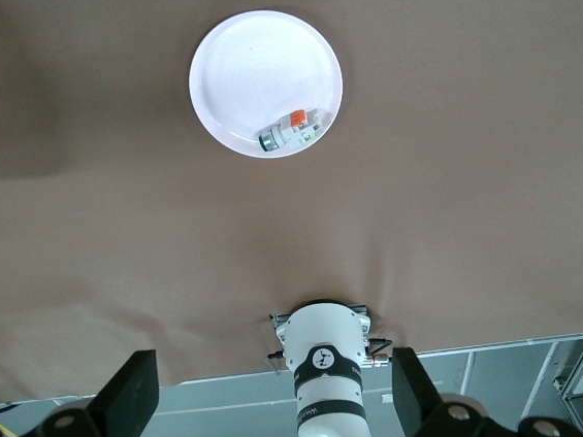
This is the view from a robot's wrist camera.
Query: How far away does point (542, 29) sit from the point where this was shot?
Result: 454 millimetres.
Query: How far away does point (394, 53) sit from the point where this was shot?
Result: 470 millimetres.
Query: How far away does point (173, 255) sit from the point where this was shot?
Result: 671 millimetres.
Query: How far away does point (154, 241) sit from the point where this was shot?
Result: 651 millimetres.
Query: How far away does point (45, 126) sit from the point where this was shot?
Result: 519 millimetres.
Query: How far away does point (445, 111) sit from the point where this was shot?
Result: 519 millimetres.
